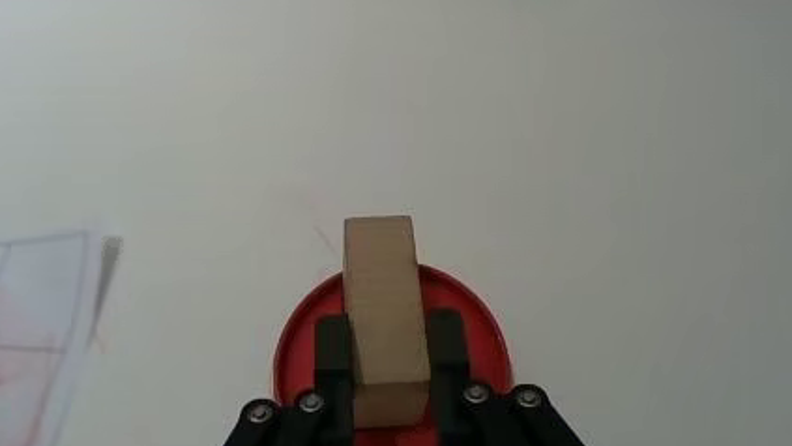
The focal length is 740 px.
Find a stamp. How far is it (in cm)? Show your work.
Pixel: (384, 310)
Edge pixels: (349, 325), (422, 318)
Apparent size = √((422 − 349)² + (325 − 318)²) = 73 px
Real size ≈ 1.7 cm
Distance = focal length × real size / apparent size = 740 × 1.7 / 73 = 17.2 cm
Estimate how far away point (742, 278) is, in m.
0.246
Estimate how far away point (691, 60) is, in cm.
31.1
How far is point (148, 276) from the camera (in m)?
0.260
